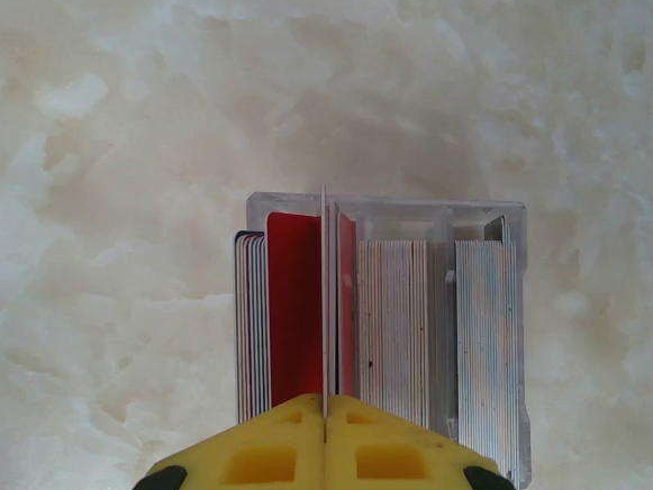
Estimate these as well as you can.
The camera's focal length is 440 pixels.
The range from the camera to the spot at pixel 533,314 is 21.0 cm.
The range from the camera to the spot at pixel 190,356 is 17.7 cm.
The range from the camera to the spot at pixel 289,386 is 11.0 cm.
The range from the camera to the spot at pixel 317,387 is 11.3 cm.
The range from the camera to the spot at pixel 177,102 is 17.9 cm.
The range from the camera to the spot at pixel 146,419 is 17.3 cm.
